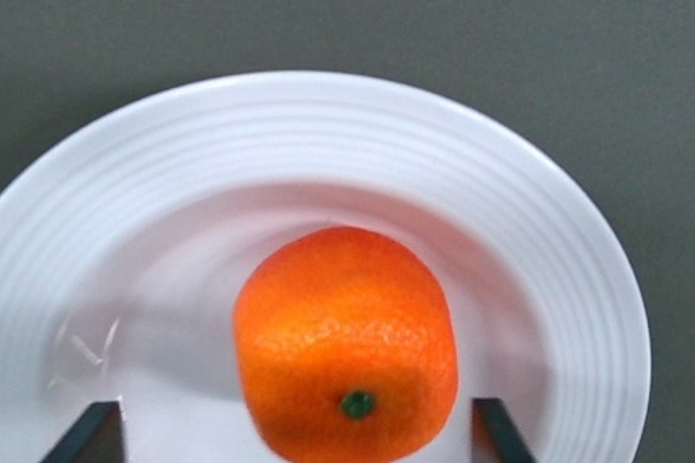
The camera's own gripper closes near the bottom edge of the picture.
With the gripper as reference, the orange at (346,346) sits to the right.
